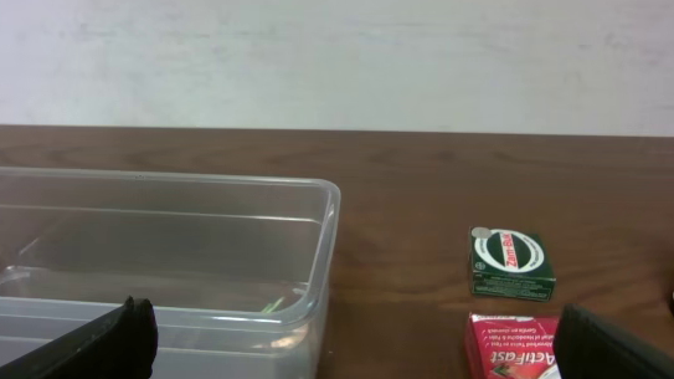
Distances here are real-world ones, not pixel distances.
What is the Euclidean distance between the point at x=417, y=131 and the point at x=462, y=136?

About 6.6 cm.

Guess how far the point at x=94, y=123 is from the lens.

About 64.2 cm.

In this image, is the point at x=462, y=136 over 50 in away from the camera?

No.

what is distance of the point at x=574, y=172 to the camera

About 48.8 cm.

